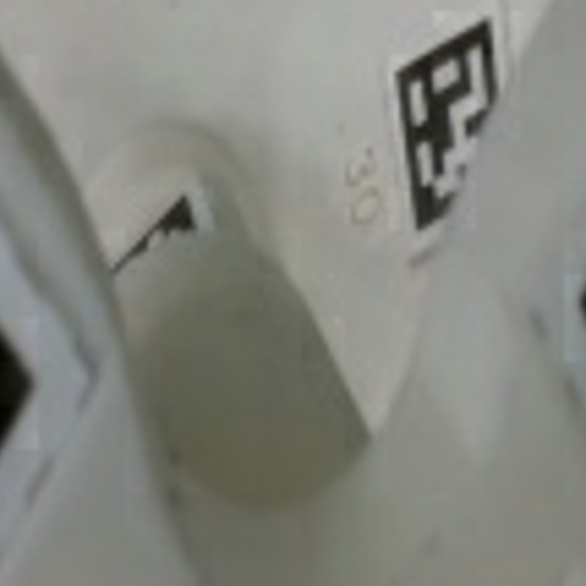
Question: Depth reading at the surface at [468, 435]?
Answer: roughly 62 mm

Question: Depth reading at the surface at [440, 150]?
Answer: roughly 184 mm

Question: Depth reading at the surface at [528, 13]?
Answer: roughly 183 mm

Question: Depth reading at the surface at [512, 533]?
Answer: roughly 61 mm

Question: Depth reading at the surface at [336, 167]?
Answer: roughly 179 mm

